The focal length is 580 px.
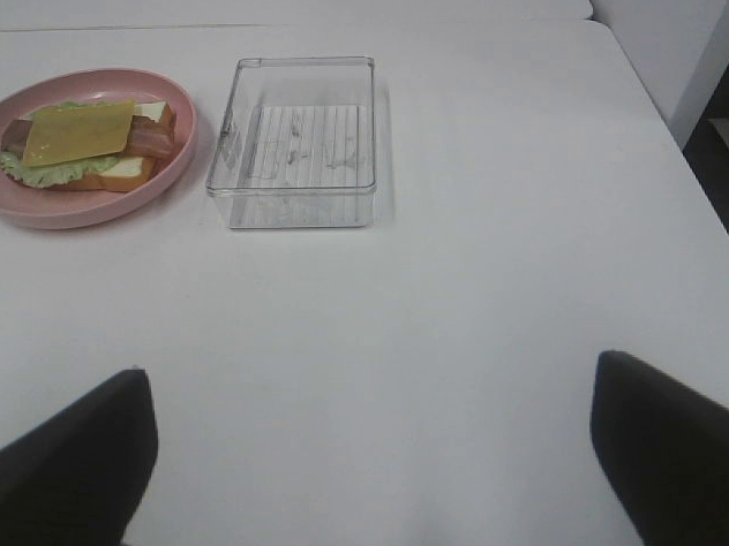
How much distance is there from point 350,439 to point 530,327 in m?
0.149

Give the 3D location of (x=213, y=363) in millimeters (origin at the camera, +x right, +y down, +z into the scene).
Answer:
(-103, 62, 398)

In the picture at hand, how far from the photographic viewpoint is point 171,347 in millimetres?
407

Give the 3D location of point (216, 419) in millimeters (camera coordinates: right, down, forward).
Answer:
(-94, 93, 373)

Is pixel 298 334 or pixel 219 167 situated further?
pixel 219 167

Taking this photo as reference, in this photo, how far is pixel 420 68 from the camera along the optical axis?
615 millimetres

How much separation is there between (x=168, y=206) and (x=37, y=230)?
0.105m

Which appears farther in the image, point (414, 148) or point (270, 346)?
point (414, 148)

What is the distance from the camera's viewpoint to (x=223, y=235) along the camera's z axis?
472 millimetres

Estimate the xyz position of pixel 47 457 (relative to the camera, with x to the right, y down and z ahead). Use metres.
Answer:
(-0.046, 0.027, 0.085)

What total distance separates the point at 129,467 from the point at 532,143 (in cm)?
49.7

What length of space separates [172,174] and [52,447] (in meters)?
0.433

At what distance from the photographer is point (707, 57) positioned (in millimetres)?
491

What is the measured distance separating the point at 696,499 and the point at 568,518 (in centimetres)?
27.0

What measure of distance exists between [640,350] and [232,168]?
350 mm

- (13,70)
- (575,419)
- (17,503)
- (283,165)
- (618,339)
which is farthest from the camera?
(13,70)

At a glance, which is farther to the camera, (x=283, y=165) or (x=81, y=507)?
(x=283, y=165)

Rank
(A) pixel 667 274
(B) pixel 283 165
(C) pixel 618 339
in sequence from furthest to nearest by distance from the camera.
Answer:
(B) pixel 283 165, (A) pixel 667 274, (C) pixel 618 339

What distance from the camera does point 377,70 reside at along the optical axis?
2.013ft

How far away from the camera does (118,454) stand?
4.11 inches

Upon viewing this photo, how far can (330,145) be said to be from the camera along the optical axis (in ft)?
1.770

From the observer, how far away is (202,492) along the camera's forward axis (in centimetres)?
34.5

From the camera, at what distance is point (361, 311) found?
1.387ft
